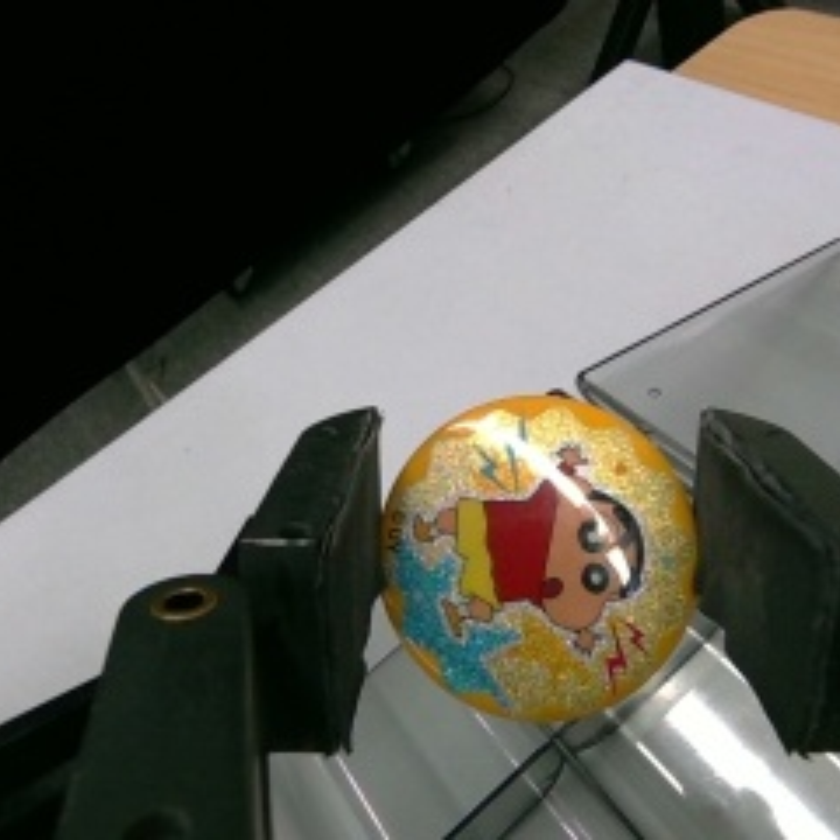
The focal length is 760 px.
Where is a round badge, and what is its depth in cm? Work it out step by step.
Pixel: (540, 547)
Edges: (539, 397), (539, 719)
Size in pixels = 719 - 397 = 322 px
True size ≈ 3.9 cm
Distance = focal length · true size / size in pixels = 760 · 3.9 / 322 = 9.2 cm
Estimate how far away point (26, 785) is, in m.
0.062
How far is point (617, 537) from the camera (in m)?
0.089
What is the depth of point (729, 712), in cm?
18.4
